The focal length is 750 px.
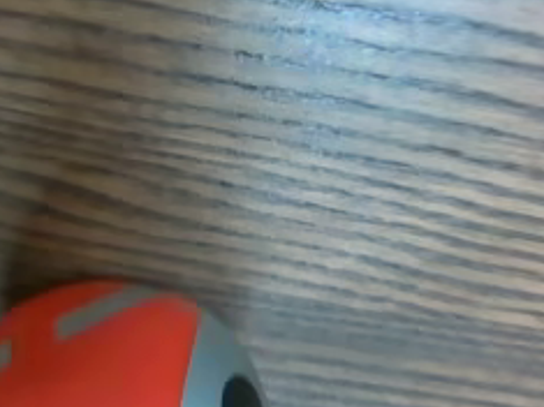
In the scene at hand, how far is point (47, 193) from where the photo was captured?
0.148 m

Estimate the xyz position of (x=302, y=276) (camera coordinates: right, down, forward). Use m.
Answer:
(0.006, 0.015, 0.158)

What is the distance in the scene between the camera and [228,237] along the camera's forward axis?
0.506ft

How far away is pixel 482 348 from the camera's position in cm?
16.5

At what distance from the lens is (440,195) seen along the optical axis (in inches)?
6.26

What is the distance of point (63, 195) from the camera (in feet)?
0.486

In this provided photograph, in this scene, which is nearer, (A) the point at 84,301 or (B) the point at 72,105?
(A) the point at 84,301

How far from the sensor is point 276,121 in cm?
15.2

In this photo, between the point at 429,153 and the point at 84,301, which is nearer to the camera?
the point at 84,301

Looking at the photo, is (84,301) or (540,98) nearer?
(84,301)

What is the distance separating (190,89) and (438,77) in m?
0.047

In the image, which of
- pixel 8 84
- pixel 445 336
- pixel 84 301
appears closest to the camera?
pixel 84 301

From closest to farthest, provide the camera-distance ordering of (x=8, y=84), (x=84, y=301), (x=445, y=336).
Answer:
1. (x=84, y=301)
2. (x=8, y=84)
3. (x=445, y=336)

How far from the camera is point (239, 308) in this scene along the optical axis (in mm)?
157

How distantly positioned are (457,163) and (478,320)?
0.033 meters

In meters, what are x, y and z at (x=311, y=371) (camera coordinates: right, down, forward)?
(0.008, 0.036, 0.161)

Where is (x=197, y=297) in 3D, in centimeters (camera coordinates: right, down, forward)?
(-1.6, 1.9, 15.5)

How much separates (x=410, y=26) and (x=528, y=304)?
61 mm

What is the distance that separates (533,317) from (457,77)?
0.171 ft

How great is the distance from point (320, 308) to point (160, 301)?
0.049 metres

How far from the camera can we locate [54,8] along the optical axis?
14.3cm

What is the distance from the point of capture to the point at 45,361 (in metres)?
0.107

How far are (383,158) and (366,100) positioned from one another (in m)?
0.012
